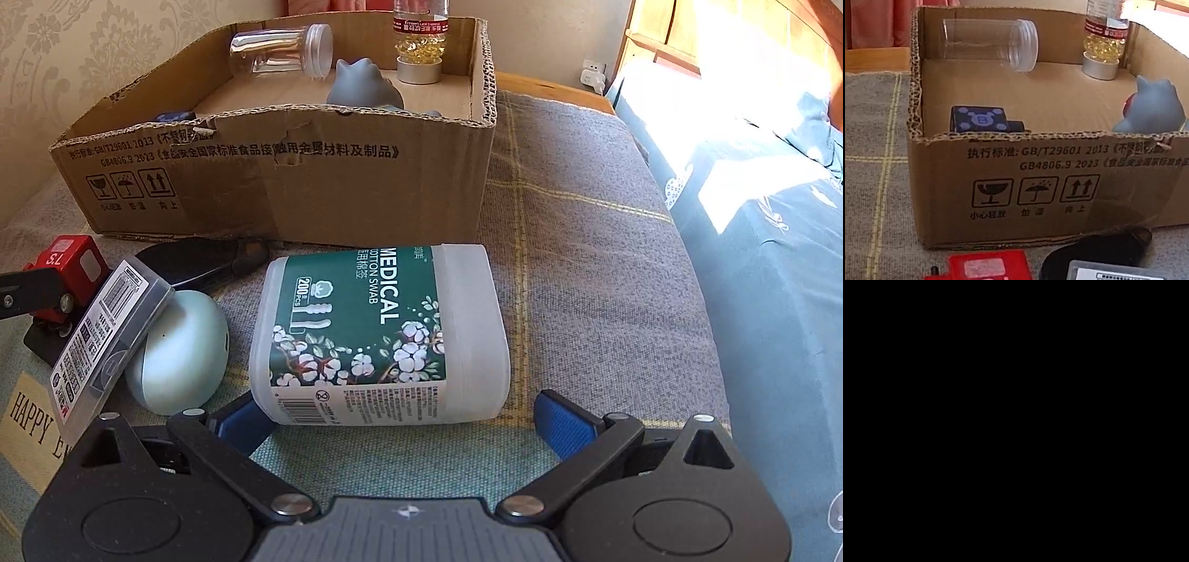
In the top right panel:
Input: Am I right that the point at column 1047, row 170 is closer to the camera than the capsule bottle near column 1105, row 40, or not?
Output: Yep.
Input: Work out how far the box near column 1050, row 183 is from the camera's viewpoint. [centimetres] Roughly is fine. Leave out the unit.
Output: 20
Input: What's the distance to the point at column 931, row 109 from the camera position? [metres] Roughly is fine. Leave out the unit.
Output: 0.30
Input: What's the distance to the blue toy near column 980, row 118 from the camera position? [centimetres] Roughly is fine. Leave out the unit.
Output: 25
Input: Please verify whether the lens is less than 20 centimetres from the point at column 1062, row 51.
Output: Nope.
